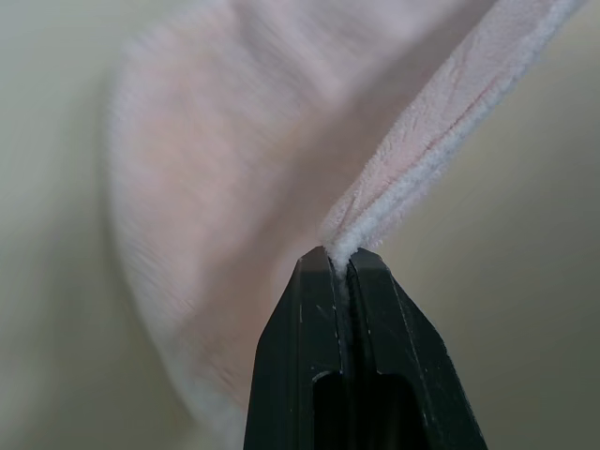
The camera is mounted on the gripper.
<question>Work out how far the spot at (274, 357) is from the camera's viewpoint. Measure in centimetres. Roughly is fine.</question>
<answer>It's 6 cm away.</answer>
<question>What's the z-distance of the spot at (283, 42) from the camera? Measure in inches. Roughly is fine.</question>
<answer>Close to 7 in.</answer>
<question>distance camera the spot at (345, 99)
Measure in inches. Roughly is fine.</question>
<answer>7 in, roughly.</answer>
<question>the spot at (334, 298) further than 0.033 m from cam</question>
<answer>Yes.</answer>
